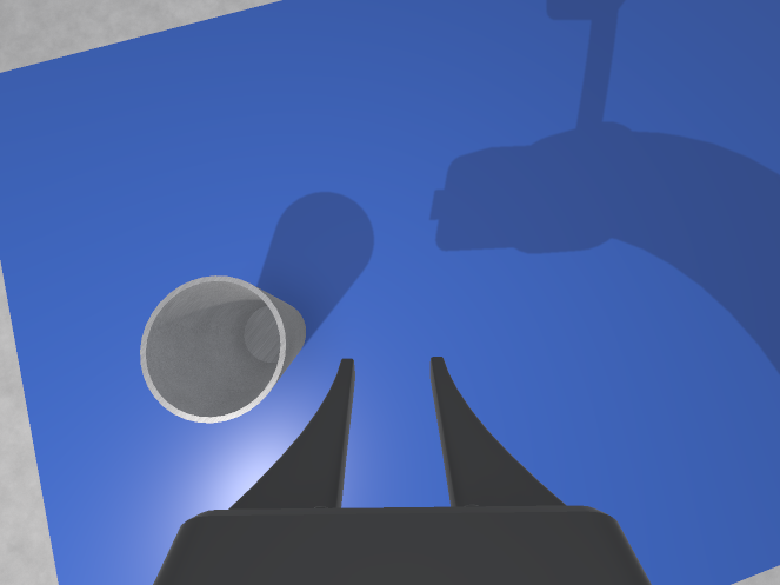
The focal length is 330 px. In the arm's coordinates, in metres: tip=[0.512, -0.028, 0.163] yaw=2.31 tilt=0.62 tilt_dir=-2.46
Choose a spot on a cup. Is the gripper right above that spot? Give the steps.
Cup: at (218, 347)
Spot straight below the gripper: (384, 337)
Offset right in the picture: about -0.122 m
Offset up in the picture: about -0.001 m
Picture right, in the arm's axes = (cos(yaw), sin(yaw)) = (cos(2.31), sin(2.31)) = (-0.674, 0.739)
Picture up, in the arm's axes = (-sin(yaw), cos(yaw)) = (-0.739, -0.674)
Move = offset right * picture right + offset up * picture up = -0.122 * (-0.674, 0.739) + (-0.001) * (-0.739, -0.674) = (0.083, -0.089) m
Target = tip + move = (0.512, -0.028) + (0.083, -0.089) = (0.595, -0.117) m
Distance to move = sqrt(0.083^2 + (-0.089)^2) = 0.122 m
Lined up (within 0.02 m)? 0.122 >= 0.02, so no
